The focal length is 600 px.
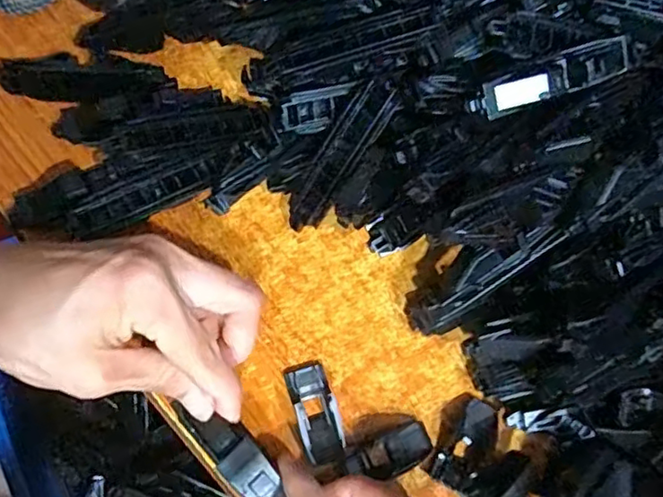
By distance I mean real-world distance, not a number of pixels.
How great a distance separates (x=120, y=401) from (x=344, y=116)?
452 millimetres

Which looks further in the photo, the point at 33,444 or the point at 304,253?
the point at 33,444

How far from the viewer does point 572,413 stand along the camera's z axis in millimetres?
269

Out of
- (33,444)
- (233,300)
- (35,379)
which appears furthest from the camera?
(33,444)

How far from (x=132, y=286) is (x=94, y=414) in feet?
1.449

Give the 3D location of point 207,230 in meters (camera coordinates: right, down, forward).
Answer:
(-0.060, -0.009, 0.289)

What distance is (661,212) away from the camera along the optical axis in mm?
274

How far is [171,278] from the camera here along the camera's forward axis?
236 millimetres

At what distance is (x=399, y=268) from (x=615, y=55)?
0.134 metres

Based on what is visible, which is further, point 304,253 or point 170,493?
point 170,493

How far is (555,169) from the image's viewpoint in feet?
0.841

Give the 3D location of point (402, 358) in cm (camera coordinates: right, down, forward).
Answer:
(3.3, 5.2, 28.6)

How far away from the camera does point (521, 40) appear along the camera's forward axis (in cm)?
26.6

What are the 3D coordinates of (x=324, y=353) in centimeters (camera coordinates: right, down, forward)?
(-0.3, 4.9, 28.2)

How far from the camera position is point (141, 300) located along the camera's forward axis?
216 millimetres

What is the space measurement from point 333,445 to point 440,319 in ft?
0.244

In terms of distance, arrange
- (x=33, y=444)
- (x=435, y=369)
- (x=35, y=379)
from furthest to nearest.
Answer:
(x=33, y=444) > (x=435, y=369) > (x=35, y=379)

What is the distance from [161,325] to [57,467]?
0.441 m

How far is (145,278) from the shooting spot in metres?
0.215

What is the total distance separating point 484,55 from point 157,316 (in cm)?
17.8

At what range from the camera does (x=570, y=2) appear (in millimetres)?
272

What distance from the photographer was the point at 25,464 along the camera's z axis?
1.853 feet

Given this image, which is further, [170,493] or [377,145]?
[170,493]
